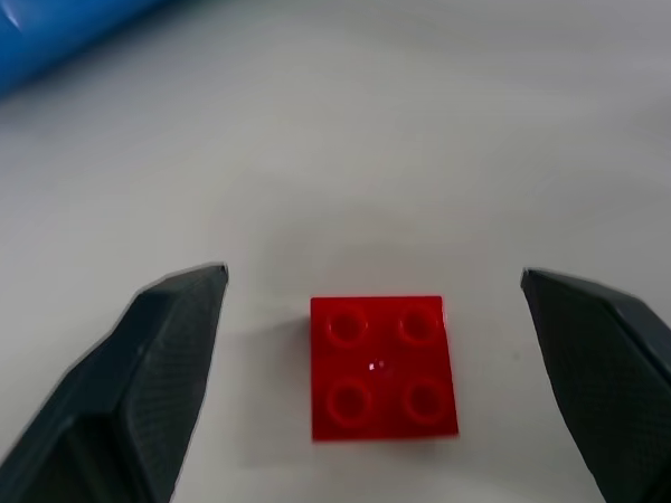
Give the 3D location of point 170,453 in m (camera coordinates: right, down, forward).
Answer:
(-0.026, 0.032, 0.069)

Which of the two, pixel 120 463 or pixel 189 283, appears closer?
pixel 120 463

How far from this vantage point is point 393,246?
5.10 inches

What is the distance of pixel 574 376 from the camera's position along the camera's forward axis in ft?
0.261

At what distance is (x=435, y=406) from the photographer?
97mm

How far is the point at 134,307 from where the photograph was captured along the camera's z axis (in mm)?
73

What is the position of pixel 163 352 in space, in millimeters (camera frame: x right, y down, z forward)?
(-26, 16, 68)

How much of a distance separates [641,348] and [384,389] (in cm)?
5.2

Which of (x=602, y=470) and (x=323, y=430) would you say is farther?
(x=323, y=430)

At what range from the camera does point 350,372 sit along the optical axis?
9.9cm

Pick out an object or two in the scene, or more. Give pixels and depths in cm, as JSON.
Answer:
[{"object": "square red brick", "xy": [380, 366], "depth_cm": 10.0}]

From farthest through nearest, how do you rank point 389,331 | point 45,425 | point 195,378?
point 389,331 > point 195,378 > point 45,425

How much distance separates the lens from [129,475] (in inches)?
2.42

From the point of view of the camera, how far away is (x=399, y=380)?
0.099m

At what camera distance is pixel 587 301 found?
2.97 inches

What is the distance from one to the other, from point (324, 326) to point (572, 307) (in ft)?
0.170

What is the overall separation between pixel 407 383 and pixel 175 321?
0.053 metres

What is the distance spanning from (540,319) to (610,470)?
0.032 meters
